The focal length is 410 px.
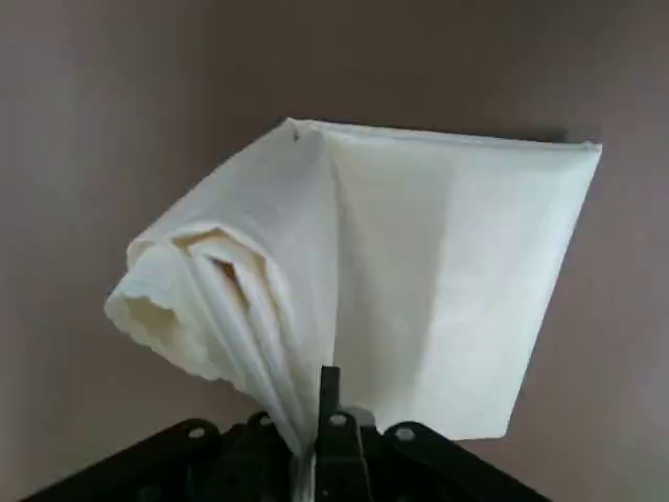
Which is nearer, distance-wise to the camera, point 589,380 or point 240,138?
point 240,138

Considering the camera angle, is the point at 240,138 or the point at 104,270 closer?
the point at 240,138

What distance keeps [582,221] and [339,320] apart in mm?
177

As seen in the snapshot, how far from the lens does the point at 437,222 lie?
256 mm

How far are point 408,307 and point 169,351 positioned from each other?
0.184 metres

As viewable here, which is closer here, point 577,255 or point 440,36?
point 440,36

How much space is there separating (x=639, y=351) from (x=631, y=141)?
17.0 centimetres

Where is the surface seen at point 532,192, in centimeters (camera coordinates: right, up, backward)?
(12.3, 4.0, -25.2)

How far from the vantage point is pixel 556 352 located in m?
0.312

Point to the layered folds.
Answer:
(418, 271)

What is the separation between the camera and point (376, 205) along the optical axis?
250 millimetres

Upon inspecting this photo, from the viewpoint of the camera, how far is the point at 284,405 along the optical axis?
0.120 metres

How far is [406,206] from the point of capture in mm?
251

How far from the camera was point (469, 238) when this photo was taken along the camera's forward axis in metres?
0.262

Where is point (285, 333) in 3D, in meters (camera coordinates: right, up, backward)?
(-0.016, -0.024, -0.125)

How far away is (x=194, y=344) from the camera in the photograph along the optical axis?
0.406 feet

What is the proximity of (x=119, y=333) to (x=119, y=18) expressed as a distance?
0.199 meters

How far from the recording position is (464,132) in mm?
242
